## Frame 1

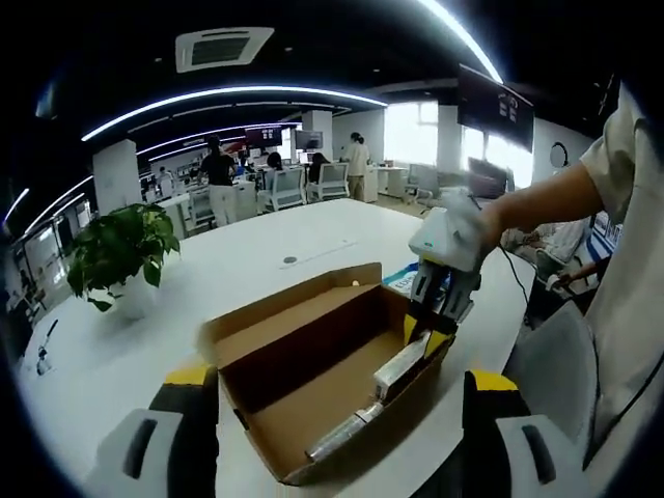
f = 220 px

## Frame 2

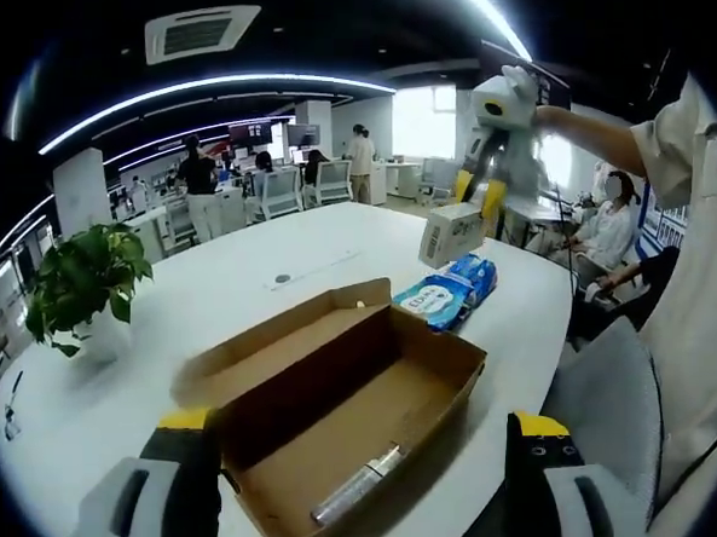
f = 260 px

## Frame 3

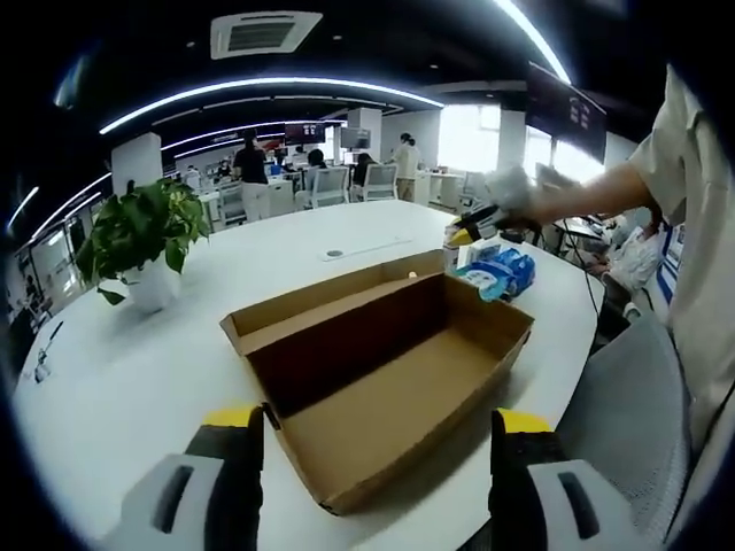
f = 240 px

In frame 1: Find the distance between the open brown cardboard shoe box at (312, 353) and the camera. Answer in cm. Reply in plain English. Roughly 31.4 cm from the viewpoint.
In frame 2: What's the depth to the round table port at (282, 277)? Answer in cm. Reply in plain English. It's 62.9 cm away.
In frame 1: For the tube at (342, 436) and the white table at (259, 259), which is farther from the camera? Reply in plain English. The white table, by depth.
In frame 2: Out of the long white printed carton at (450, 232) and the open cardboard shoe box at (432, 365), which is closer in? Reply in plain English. Closer: the long white printed carton
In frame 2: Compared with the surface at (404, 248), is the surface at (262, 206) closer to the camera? no
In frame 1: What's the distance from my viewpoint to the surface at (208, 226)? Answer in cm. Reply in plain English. 268.5 cm, roughly.
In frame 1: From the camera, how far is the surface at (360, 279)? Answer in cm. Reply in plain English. The depth is 42.4 cm.
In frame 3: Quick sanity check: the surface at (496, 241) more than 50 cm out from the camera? yes
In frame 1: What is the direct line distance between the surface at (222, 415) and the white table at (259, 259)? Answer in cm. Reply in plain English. 49.2 cm
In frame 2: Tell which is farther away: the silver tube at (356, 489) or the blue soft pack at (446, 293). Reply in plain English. That would be the blue soft pack.
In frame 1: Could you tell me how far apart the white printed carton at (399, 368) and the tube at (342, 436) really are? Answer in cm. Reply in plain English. approx 11.1 cm
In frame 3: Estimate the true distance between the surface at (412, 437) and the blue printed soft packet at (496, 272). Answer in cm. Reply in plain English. They're about 37.7 cm apart.
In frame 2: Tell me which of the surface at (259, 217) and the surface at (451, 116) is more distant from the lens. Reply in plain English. Farther: the surface at (451, 116)
